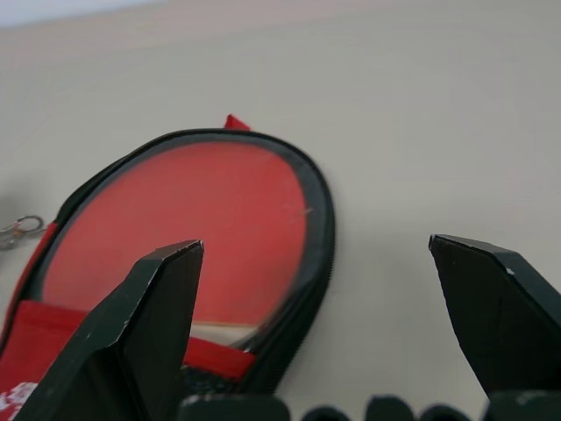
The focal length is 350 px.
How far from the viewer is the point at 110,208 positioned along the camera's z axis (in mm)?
214

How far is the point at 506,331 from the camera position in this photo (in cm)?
7.0

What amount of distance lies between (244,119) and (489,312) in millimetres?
227

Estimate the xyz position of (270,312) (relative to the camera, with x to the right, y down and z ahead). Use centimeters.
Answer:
(-0.2, 4.5, 15.0)

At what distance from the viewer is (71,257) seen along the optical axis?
7.76 inches

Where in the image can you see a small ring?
(21, 227)

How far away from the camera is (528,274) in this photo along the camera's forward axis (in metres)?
0.07

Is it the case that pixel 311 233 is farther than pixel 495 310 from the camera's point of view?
Yes

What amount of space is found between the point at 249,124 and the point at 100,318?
8.78 inches

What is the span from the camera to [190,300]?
0.296ft

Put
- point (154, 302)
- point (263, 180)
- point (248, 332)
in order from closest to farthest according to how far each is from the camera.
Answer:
1. point (154, 302)
2. point (248, 332)
3. point (263, 180)

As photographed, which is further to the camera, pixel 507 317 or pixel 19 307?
pixel 19 307

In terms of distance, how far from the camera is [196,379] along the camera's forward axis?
0.12 meters

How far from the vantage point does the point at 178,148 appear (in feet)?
0.77

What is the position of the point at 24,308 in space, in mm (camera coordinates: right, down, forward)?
(-127, 50, 173)

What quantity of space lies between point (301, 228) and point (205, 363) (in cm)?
8.2

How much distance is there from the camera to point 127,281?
0.229 ft
